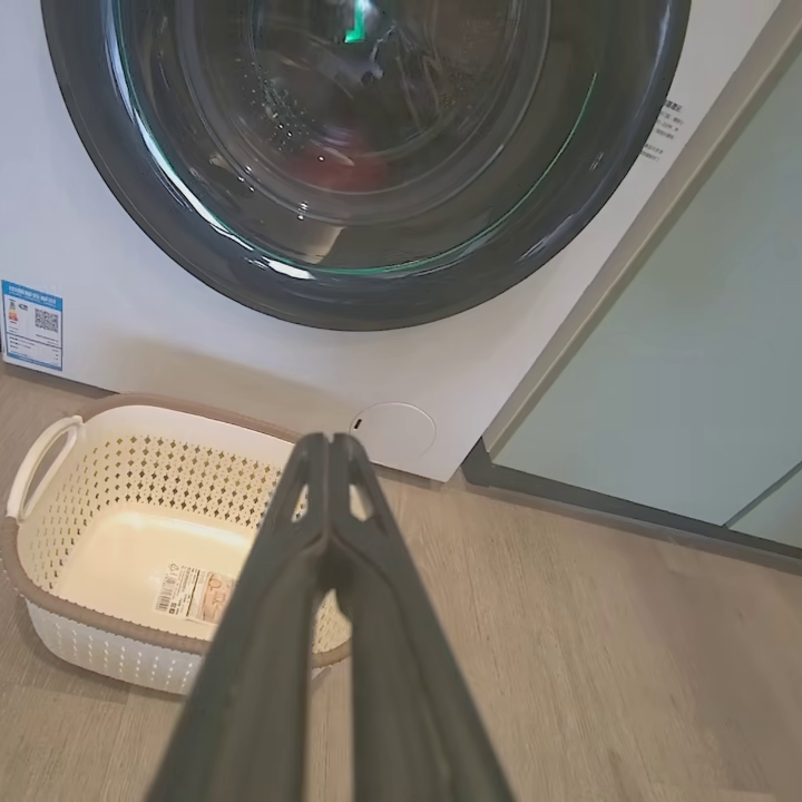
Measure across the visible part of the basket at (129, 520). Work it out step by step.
Actual size ≈ 24.0 cm
Endpoints: (71, 662), (178, 402)
Size in pixels = √((178 − 71)² + (662 − 402)²) = 281 px
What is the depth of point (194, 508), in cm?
61.1
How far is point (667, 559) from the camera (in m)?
0.863
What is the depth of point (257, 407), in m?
0.699
